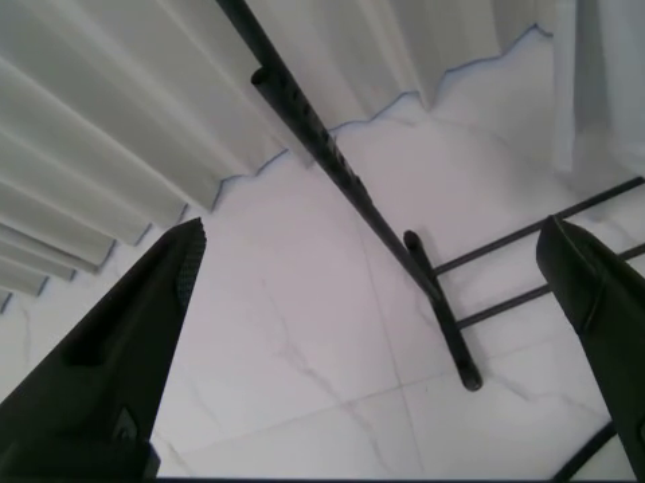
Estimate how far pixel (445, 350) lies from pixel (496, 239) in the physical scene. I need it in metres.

0.292

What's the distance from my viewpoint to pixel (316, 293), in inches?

46.5

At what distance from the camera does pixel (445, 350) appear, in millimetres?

964

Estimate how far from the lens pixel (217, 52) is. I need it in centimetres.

106.8

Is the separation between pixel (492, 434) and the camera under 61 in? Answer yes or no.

Yes

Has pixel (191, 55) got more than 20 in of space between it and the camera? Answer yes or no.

Yes

